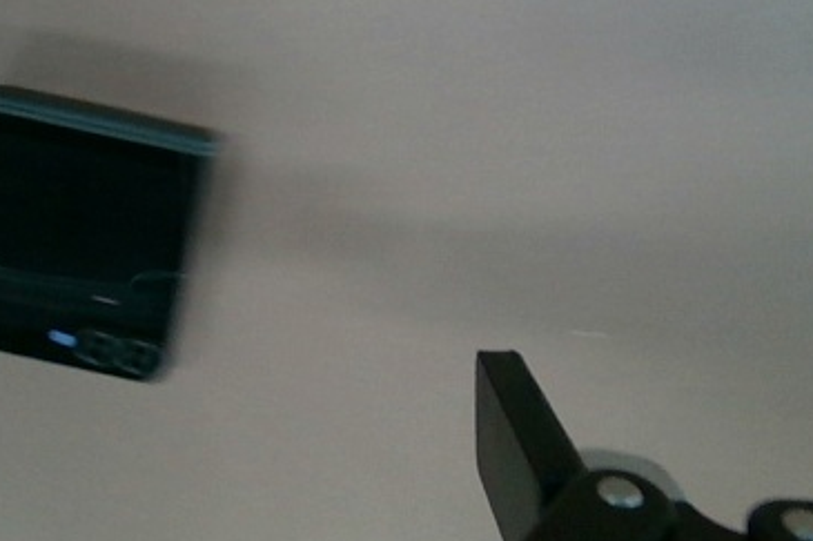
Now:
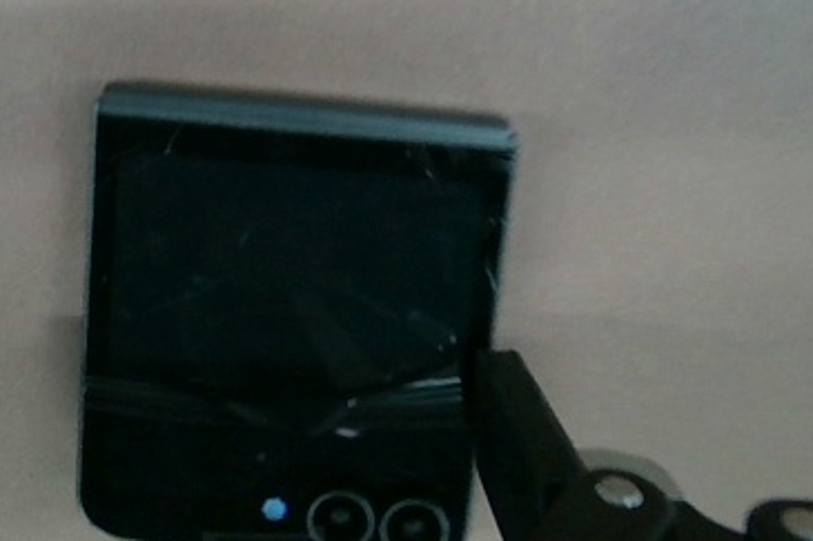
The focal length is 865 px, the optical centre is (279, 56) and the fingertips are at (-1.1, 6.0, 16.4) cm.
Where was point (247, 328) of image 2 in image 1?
[54, 234]
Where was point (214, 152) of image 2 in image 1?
[48, 138]
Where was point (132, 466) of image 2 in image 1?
out of view
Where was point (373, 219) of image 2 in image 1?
[132, 184]
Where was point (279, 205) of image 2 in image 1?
[81, 171]
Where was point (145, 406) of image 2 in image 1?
out of view
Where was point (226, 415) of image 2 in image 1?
[38, 286]
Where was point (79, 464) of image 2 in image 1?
out of view
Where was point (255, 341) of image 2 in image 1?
[58, 241]
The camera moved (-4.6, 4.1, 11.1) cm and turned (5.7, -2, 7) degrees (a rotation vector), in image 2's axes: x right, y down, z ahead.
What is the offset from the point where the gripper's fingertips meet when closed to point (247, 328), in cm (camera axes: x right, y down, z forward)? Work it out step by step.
Match in image 1: (54, 234)
Lens distortion: small
Without the rotation = (54, 234) rotated by (-5.7, 2, -7) degrees = (109, 349)
Parallax in x = 109 - 247 = -138 px
Pixels from centre = 109 - 279 = -170 px
Depth = (focal length × move right - pixels from centre × move ahead) / parallax = (865 × (-4.6) - (-170) × 11.1) / (-138) = (-3979 - (-1887)) / (-138) = -2092 / (-138) = 15.2 cm
Right of the camera = (x - centre x) × depth / focal length = (247 - 279) × 15.2 / 865 = -0.6 cm
Down from the camera = (y - centre y) × depth / focal length = (328 - 56) × 15.2 / 865 = 4.8 cm
Offset = (right, down, depth) - fingertips = (-0.6, 4.8, 15.2) - (-1.1, 6.0, 16.4) = (0.5, -1.2, -1.2) cm
Between the fingers? maybe
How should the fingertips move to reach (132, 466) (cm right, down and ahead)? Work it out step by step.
Match in image 1: out of view, so can't triangulate
Depth ≈ 15.6 cm
Right of the camera = (x - centre x) × depth / focal length = (132 - 279) × 15.6 / 865 = -2.7 cm
Down from the camera = (y - centre y) × depth / focal length = (466 - 56) × 15.6 / 865 = 7.4 cm
Offset = (right, down, depth) - fingertips = (-2.7, 7.4, 15.6) - (-1.1, 6.0, 16.4) = (-1.6, 1.4, -0.8) cm
Between the fingers? maybe
